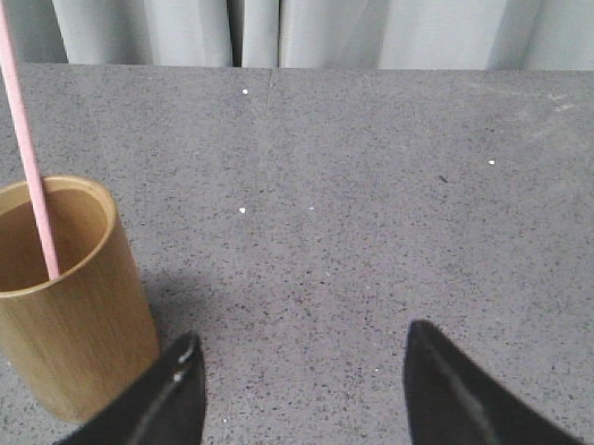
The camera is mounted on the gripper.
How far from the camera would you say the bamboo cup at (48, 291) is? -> 25.1cm
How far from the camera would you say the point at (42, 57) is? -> 66.5cm
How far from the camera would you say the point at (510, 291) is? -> 40.9cm
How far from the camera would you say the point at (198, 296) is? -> 40.6cm
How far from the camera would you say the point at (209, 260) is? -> 42.9cm
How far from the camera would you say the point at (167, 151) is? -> 52.5cm
